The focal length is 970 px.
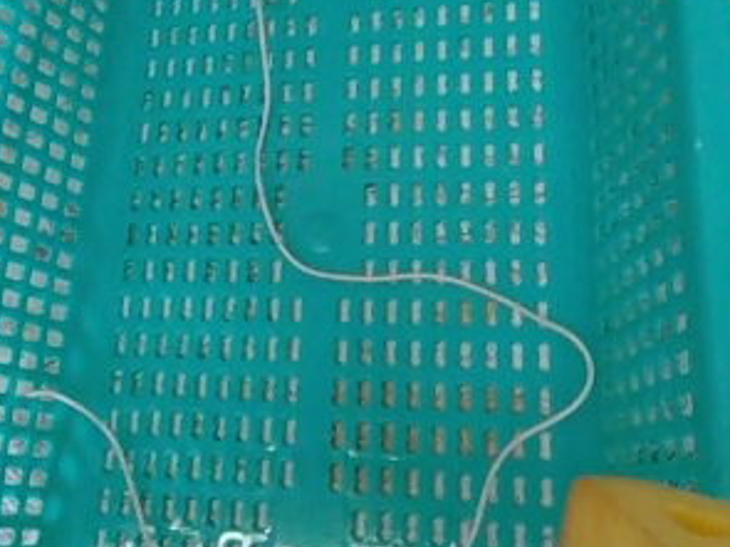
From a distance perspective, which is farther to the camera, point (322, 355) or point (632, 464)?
point (322, 355)

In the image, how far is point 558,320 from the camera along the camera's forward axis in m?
0.360

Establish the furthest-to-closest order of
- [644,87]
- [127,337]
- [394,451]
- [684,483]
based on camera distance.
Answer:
[127,337] > [394,451] > [644,87] > [684,483]

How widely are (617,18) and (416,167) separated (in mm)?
93

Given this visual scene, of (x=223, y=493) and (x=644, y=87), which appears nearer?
(x=644, y=87)

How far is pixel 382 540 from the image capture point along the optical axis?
1.162ft

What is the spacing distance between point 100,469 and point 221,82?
16.5 cm

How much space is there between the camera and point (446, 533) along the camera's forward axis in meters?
0.351

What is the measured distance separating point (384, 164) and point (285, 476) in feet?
0.407

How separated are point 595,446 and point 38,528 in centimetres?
20.1

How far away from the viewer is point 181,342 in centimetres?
38.5

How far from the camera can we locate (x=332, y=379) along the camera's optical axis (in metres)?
0.368

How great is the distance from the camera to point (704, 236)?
0.845 feet

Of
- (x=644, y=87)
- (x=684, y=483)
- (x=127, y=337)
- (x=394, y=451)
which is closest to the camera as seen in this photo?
(x=684, y=483)

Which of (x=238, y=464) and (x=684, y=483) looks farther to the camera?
(x=238, y=464)

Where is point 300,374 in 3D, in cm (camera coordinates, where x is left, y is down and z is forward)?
(2.5, 3.8, 37.1)

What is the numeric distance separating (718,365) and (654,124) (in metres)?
0.077

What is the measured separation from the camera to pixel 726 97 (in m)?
0.263

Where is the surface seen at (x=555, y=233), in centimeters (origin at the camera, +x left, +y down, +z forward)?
(-6.8, -1.5, 36.6)

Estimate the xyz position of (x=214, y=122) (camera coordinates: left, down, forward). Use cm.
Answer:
(6.3, -6.3, 40.0)

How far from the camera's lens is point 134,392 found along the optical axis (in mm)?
382

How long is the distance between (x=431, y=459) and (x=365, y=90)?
144mm

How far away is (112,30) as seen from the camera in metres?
0.410
